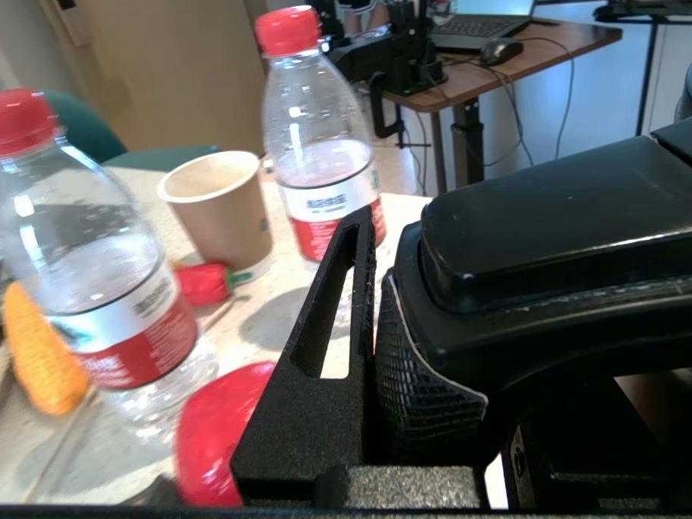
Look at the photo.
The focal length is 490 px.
A gripper starting at the camera moves straight at a fixed speed. Which of the red fruit at (218, 408) or the paper cup takes more time to reach?
The paper cup.
Is the paper cup more or less of a hazard to an arm working on the right side of the view than to one on the left?
Less.
Which side edge of the image, left or right, would the red fruit at (218, 408) reach first if pushed sideways along the shortest route out?
Left.
